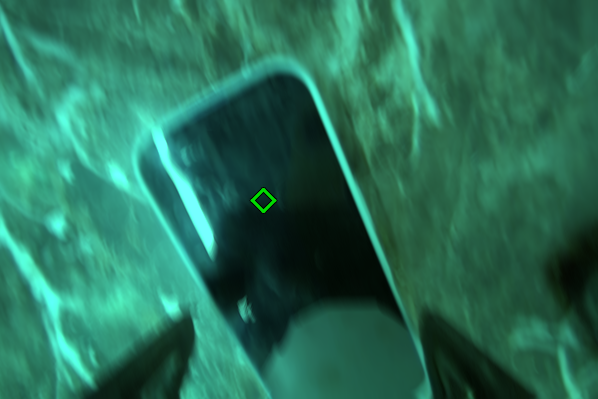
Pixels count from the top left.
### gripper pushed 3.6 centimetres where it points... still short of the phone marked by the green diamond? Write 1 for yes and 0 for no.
0

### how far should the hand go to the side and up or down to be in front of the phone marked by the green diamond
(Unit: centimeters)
left: 1.7 centimetres; up: 4.2 centimetres

